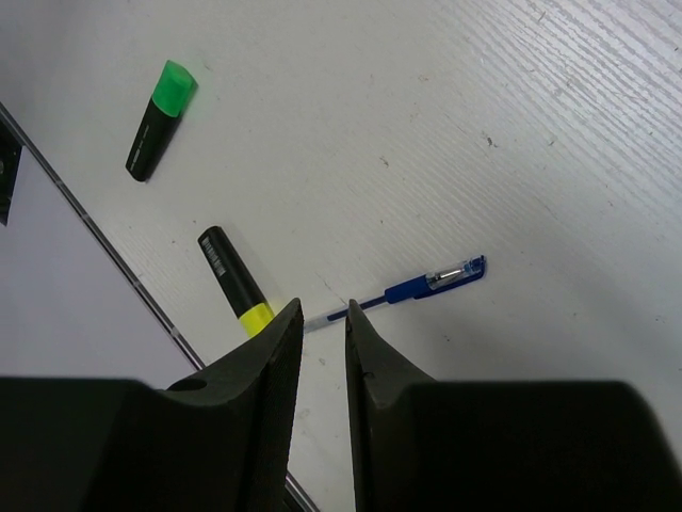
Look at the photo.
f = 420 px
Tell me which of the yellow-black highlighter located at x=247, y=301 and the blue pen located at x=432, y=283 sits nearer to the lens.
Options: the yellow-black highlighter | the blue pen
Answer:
the blue pen
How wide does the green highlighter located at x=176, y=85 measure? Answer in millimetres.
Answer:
26 millimetres.
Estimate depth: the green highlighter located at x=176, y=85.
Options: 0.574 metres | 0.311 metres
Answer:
0.311 metres
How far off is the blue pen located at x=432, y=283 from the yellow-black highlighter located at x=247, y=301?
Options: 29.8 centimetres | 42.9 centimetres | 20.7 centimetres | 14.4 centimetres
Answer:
14.4 centimetres
